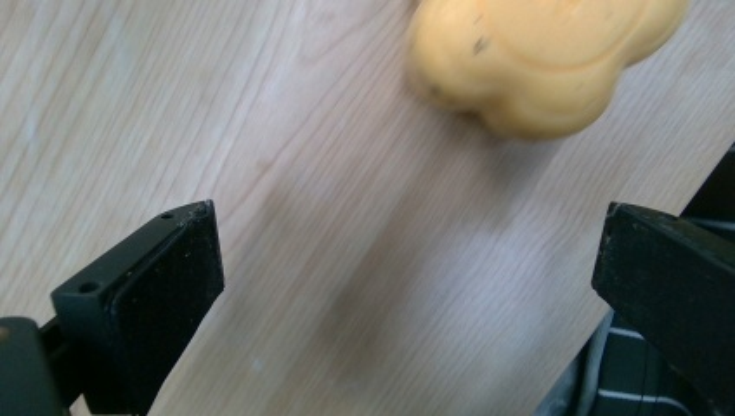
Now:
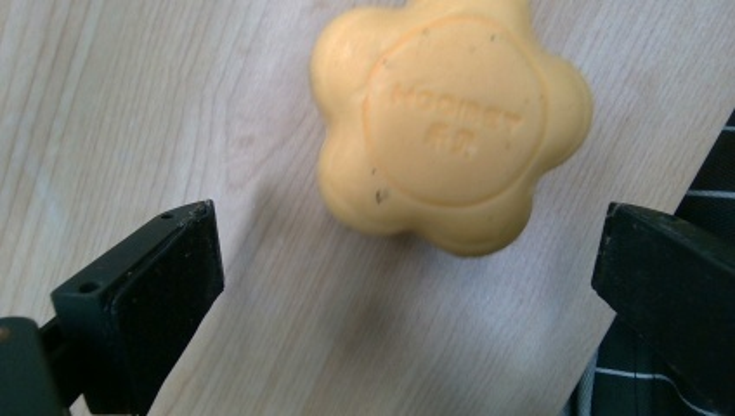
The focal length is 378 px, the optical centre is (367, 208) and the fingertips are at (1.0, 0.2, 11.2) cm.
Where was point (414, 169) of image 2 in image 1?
[517, 22]
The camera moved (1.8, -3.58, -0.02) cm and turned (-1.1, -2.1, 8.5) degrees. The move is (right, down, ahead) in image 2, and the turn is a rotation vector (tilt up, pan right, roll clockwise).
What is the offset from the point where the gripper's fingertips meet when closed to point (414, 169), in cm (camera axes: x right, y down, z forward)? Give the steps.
Same point in image 1: (517, 22)
Lens distortion: small
Corrected for the turn = (517, 22) rotated by (1.1, 2.1, -8.5) degrees = (504, -12)
Shift in y = -12 − 169 = -181 px
Pixels from centre = -12 − 208 = -220 px
Depth = (focal length × move down − pixels from centre × move ahead) / shift = (378 × (-3.58) − (-220) × (-0.02)) / (-181) = (-1353.24 − 4.4) / (-181) = -1357.64 / (-181) = 7.5 cm
Right of the camera = (x − centre x) × depth / focal length = (414 − 367) × 7.5 / 378 = 0.9 cm
Down from the camera = (y − centre y) × depth / focal length = (169 − 208) × 7.5 / 378 = -0.8 cm
From the fingertips = (right, down, depth) − fingertips = (0.9, -0.8, 7.5) − (1.0, 0.2, 11.2) = (-0.1, -1.0, -3.7) cm
If I closed now, would that point be between the fingertips? no
